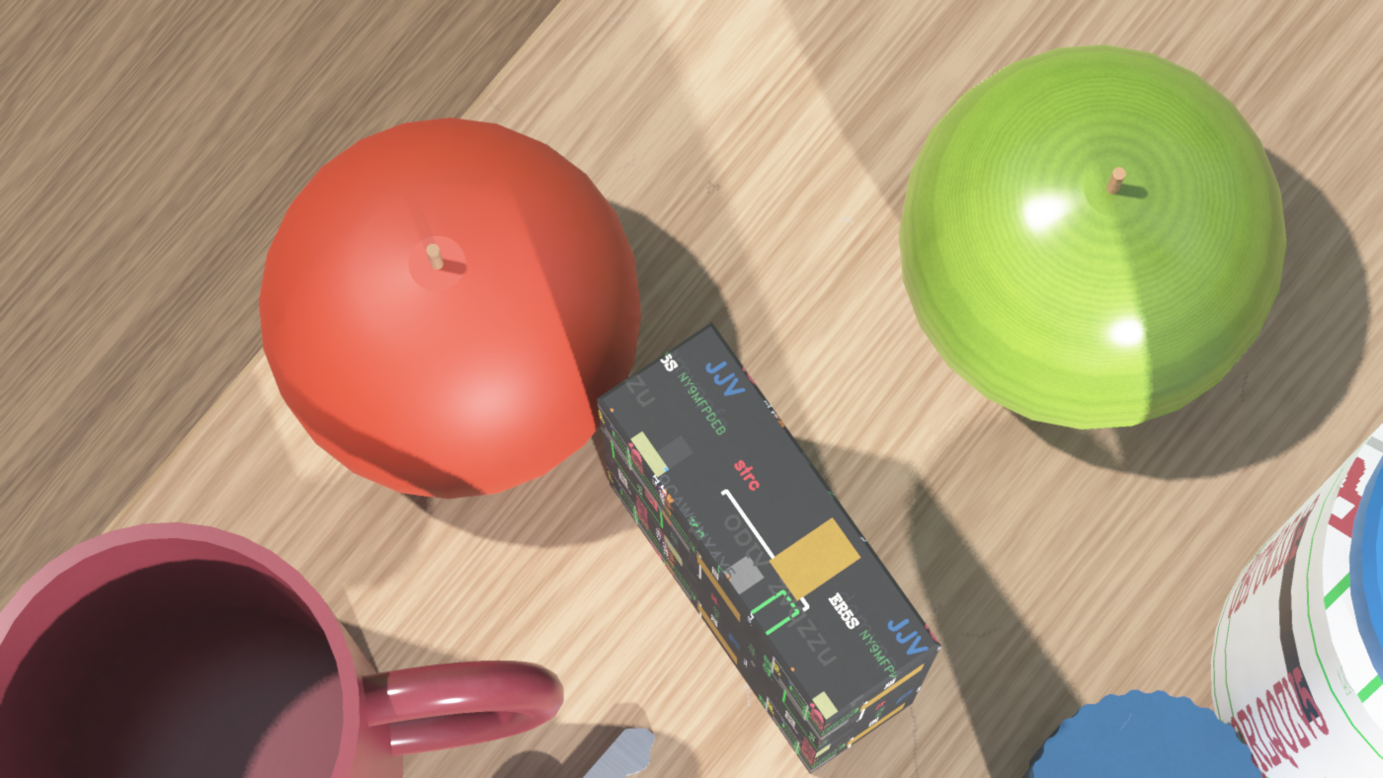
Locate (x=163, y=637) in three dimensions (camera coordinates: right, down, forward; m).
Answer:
(-0.112, 0.053, 0.688)

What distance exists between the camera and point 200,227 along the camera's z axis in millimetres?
1346

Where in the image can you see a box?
(763, 548)

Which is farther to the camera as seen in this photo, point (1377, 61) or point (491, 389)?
point (1377, 61)

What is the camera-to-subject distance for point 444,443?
64.3 centimetres

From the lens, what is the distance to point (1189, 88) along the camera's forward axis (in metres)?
0.65

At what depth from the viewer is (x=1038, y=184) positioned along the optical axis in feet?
2.10

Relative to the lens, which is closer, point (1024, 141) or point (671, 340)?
point (1024, 141)

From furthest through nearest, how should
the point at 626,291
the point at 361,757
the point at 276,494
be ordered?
the point at 276,494 > the point at 626,291 > the point at 361,757

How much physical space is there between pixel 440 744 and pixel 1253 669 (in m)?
0.17

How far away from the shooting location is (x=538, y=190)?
0.65m

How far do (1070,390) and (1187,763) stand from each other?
80mm

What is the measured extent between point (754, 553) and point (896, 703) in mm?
70

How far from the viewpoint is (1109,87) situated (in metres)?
0.65

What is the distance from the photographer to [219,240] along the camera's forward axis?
4.412 feet

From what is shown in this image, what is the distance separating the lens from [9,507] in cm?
132.0

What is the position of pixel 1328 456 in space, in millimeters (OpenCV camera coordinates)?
(138, 15, 700)

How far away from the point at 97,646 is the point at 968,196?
0.659ft
